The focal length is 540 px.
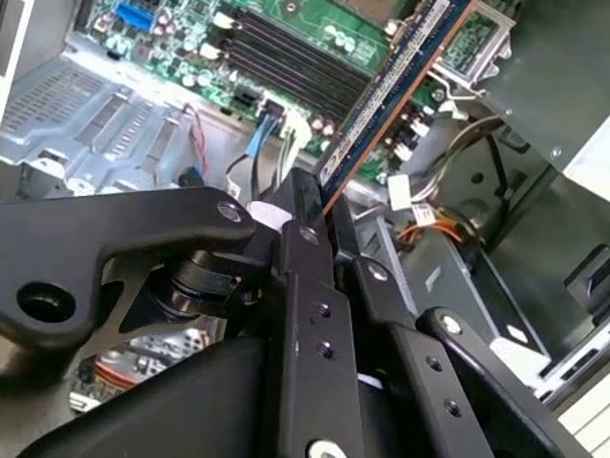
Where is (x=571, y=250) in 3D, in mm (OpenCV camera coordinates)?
(179, 14, 363)

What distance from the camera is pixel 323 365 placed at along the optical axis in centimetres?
8.0

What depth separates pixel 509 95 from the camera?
321mm

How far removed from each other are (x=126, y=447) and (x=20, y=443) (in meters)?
0.013

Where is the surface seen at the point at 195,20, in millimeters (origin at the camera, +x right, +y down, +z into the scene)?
(-71, -135, 341)

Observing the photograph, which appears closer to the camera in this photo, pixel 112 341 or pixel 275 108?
pixel 112 341

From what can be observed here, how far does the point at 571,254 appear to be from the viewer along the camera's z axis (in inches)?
14.22

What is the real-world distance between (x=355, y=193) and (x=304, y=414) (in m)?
0.353

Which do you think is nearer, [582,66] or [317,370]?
[317,370]

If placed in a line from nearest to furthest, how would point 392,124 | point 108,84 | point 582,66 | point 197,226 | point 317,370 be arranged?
point 317,370 < point 197,226 < point 582,66 < point 108,84 < point 392,124

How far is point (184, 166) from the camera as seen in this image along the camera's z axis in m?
0.374

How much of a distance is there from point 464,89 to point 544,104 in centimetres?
7.2

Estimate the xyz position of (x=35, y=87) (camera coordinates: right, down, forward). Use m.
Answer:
(-0.154, -0.081, 0.297)

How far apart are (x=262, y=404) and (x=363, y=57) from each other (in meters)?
0.320

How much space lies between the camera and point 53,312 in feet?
0.227

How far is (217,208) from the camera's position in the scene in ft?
0.357

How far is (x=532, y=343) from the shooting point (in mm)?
317

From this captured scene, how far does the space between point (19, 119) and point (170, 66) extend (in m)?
0.120

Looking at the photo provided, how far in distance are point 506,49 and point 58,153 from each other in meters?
0.269

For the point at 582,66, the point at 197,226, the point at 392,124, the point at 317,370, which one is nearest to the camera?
the point at 317,370

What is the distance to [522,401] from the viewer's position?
0.332 ft

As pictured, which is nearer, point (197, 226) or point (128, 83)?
point (197, 226)

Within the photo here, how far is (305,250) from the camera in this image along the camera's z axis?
11.6cm
